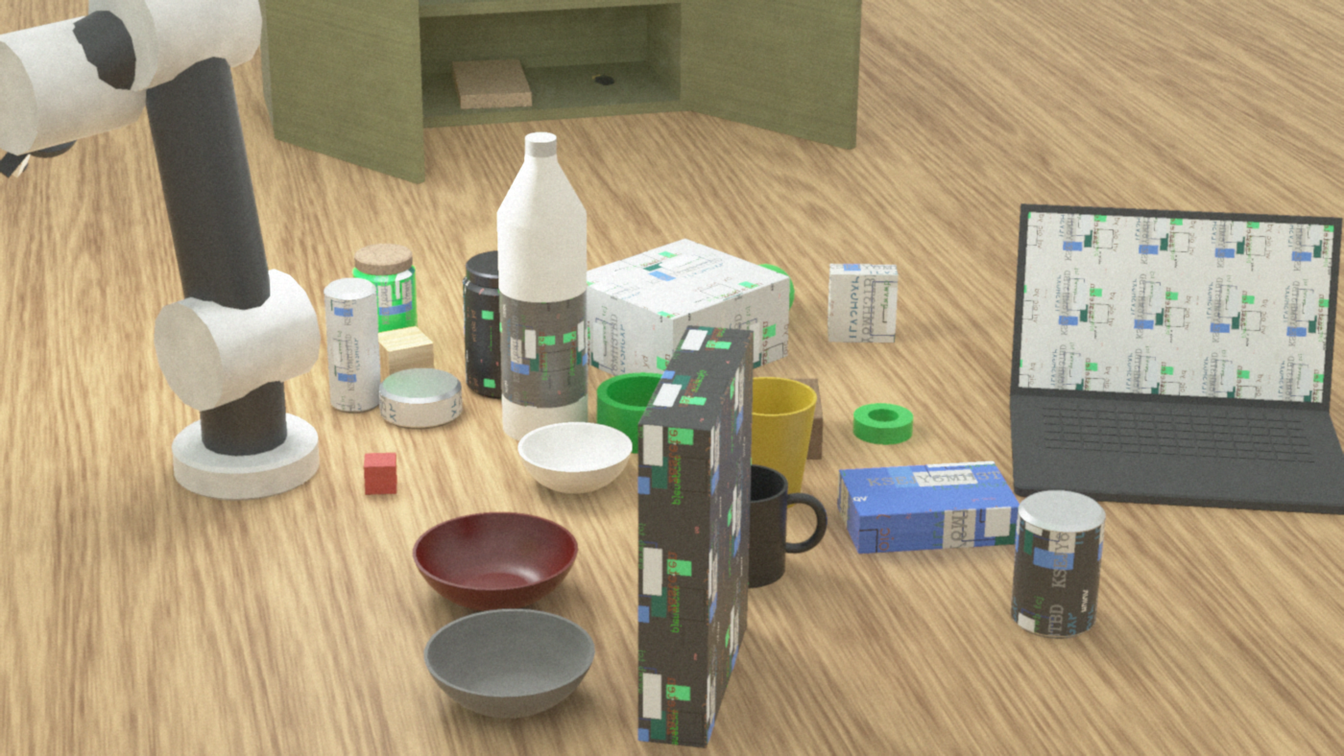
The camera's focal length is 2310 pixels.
**Question:** What's the range from the camera to the bowl at (575, 456)? Tell me briefly.
**Answer:** The bowl at (575, 456) sits about 2.30 m away.

**Question:** In this picture, how far from the camera is the box at (862, 303)? Tell me briefly.
**Answer:** Somewhere near 2.57 m.

**Question:** Find which of the surface at (390, 484) and the surface at (213, 686) lies farther from the camera. Tell me briefly.
**Answer:** I think the surface at (390, 484).

**Question:** What distance separates the bowl at (575, 456) from the surface at (390, 484)? Tell me briefly.
**Answer:** It comes to 0.19 m.

**Question:** Ranking the surface at (444, 240) and the surface at (661, 307) by distance from the camera, which comes out farther? Tell me briefly.
**Answer:** That's the surface at (444, 240).

